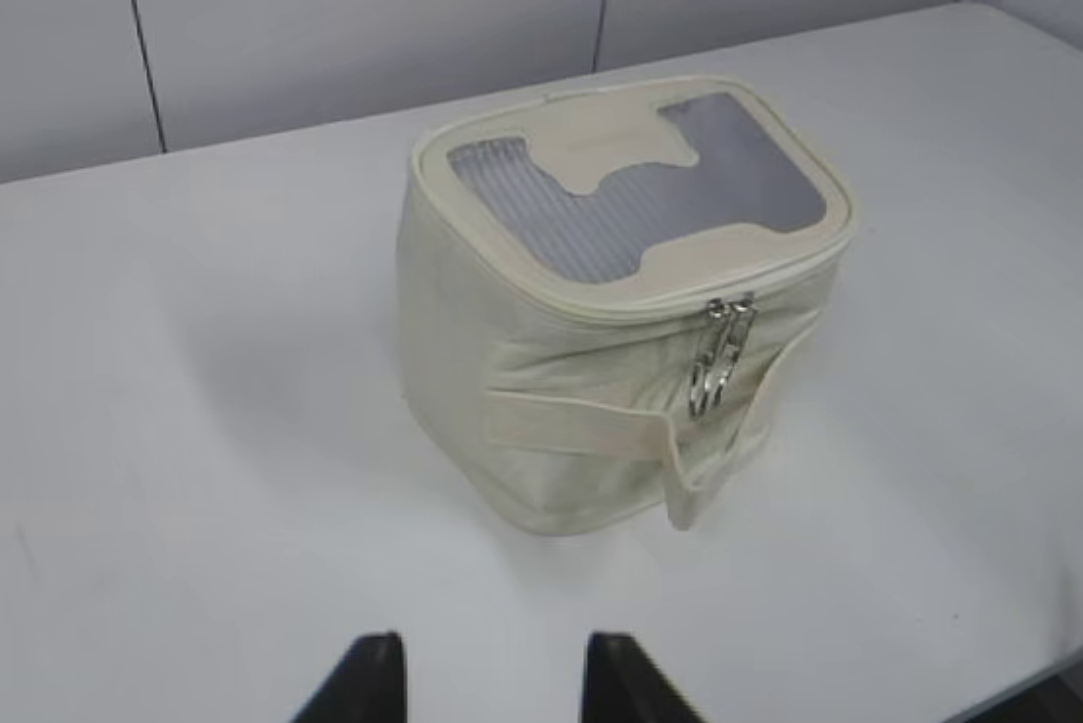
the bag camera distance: 0.362 meters
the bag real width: 0.196 meters
